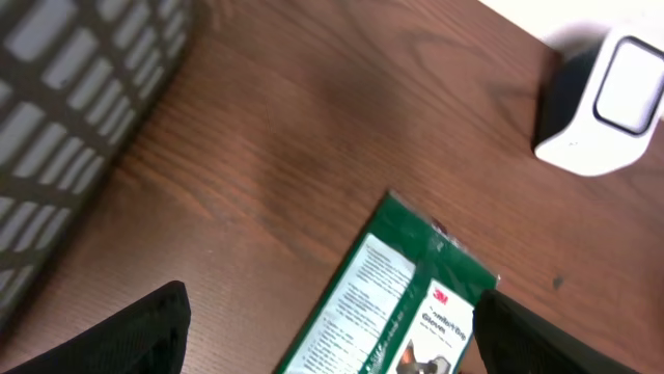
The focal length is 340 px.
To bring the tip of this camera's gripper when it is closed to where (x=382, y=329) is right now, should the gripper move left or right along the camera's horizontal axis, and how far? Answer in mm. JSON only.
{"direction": "right", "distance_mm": 39}

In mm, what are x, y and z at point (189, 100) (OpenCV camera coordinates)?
(-123, -73, 282)

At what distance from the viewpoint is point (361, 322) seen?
27.0 centimetres

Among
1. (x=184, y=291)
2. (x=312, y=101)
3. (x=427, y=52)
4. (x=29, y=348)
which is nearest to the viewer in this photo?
(x=184, y=291)

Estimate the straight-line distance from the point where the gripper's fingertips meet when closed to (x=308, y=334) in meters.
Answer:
0.187

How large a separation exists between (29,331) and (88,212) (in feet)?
0.280

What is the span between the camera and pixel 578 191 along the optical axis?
378 millimetres

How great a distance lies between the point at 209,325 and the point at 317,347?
0.085m

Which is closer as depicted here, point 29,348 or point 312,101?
point 29,348

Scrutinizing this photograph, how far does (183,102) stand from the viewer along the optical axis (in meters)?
0.280

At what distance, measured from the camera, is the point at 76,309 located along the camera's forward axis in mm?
234

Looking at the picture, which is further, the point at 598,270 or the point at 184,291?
the point at 598,270

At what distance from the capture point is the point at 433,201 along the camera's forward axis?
1.071 feet

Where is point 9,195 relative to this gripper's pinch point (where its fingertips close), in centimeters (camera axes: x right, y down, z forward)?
(-13.3, -3.0, 4.2)

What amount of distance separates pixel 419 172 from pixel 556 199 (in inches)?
6.63

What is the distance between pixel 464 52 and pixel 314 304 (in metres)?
0.307

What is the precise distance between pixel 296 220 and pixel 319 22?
0.641 feet

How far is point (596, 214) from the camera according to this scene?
37.9 centimetres

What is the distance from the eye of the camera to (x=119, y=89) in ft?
0.604

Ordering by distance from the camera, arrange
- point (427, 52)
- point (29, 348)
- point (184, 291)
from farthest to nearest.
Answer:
point (427, 52), point (29, 348), point (184, 291)

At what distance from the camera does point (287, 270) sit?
27.8cm

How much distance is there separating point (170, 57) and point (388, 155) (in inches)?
7.78

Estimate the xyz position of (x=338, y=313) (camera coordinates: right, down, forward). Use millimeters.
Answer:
(3, 100, 268)

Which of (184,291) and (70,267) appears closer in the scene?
(184,291)

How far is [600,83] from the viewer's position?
314 millimetres

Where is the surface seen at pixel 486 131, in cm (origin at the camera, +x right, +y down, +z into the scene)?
(16.1, -6.0, 35.9)

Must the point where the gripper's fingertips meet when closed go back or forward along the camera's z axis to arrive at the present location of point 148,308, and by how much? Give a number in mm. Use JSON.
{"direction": "back", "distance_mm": 20}
